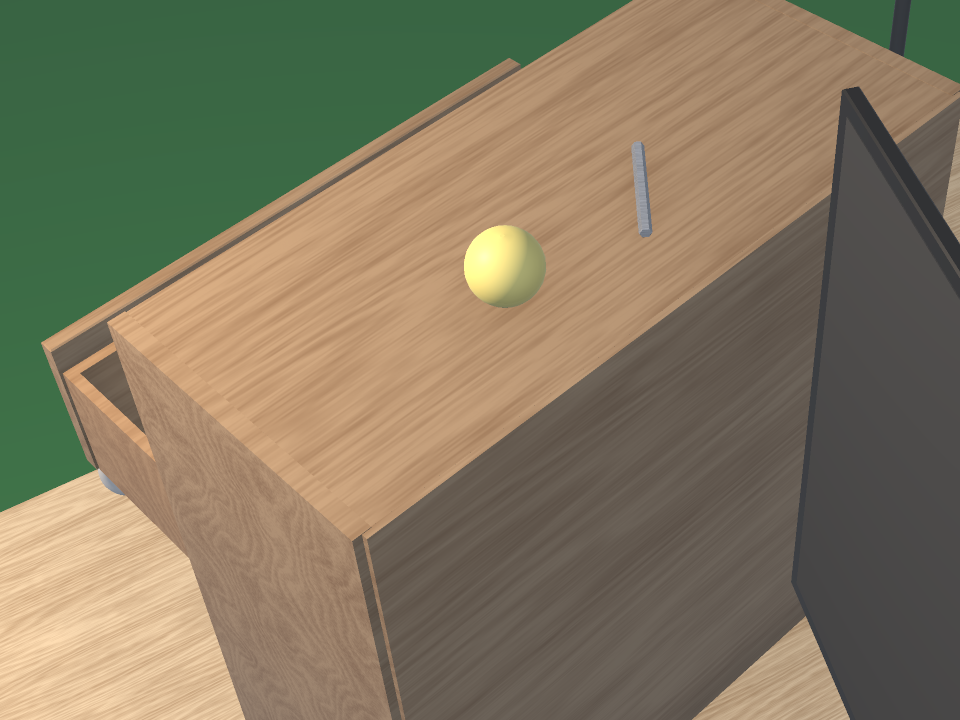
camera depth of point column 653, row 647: 96.0 centimeters
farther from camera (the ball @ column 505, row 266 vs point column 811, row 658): Point column 811, row 658
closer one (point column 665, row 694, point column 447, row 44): Point column 665, row 694
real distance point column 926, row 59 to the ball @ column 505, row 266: 248.9 centimeters
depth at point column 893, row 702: 80.6 centimeters
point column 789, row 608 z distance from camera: 108.5 centimeters
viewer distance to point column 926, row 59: 303.5 centimeters
